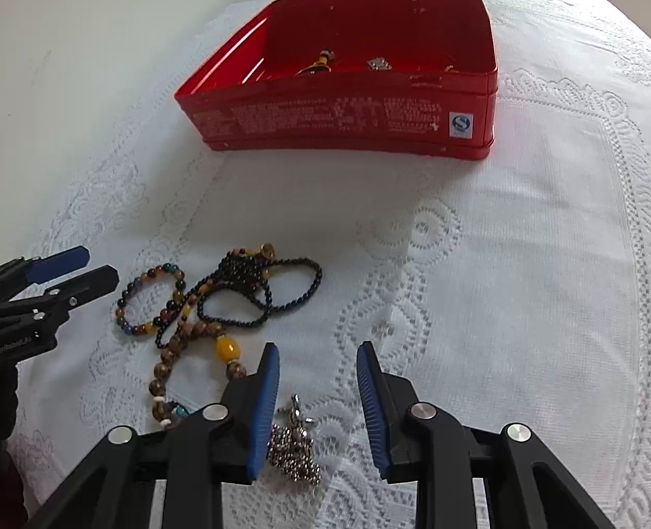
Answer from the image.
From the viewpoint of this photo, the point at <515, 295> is 14.6 centimeters away.
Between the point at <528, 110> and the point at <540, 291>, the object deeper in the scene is the point at <528, 110>.
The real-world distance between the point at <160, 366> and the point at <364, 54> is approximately 34.4 centimeters.
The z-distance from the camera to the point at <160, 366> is 17.6 centimeters.
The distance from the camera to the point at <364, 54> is 29.2 centimeters.
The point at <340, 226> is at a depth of 19.6 centimeters.
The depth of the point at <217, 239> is 22.0 centimeters.
